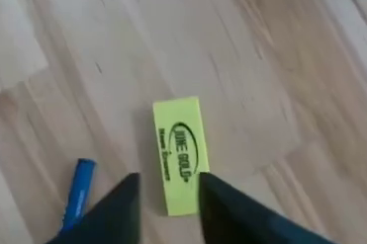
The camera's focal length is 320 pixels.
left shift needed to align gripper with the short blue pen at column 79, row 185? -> yes
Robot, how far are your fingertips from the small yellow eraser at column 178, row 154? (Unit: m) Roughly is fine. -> It's 0.03 metres.
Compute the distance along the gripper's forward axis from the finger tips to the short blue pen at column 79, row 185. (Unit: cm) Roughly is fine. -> 3 centimetres forward.
